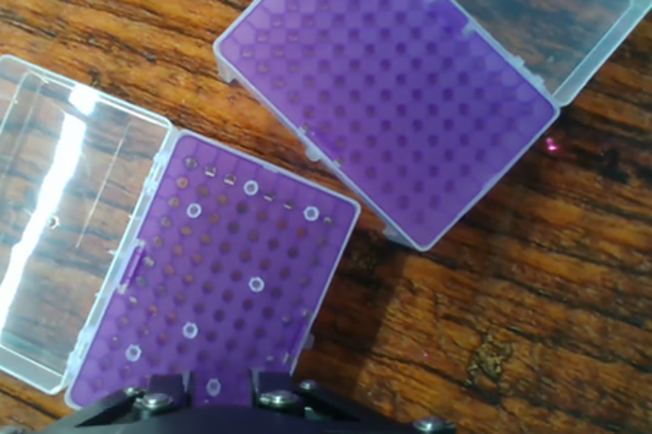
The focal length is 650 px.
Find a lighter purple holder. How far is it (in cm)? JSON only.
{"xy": [415, 106], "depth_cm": 26.8}
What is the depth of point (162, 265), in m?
0.267
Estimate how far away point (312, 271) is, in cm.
26.6
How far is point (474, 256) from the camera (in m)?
0.312
